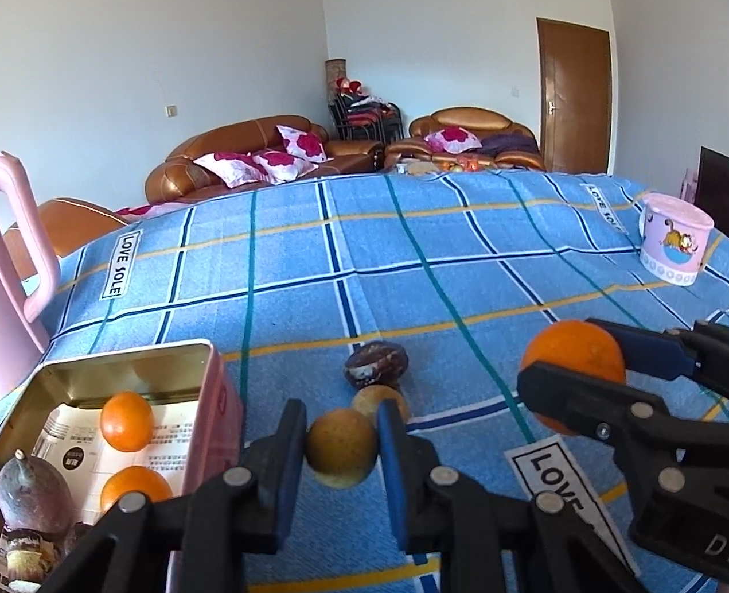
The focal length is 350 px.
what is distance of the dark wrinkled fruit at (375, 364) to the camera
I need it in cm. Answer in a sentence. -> From the lens, the dark wrinkled fruit at (375, 364) is about 18.5cm away.
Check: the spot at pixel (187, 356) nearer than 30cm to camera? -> yes
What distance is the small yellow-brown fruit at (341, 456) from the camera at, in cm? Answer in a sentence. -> From the viewpoint of this photo, the small yellow-brown fruit at (341, 456) is 10.1cm away.
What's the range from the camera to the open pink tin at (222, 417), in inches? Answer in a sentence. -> In camera coordinates, the open pink tin at (222, 417) has a depth of 6.0in.
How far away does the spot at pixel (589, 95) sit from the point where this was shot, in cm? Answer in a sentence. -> From where the picture was taken, the spot at pixel (589, 95) is about 294.6cm away.
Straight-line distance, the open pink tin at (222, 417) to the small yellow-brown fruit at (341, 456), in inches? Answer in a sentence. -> Between the open pink tin at (222, 417) and the small yellow-brown fruit at (341, 456), the distance is 3.2in.
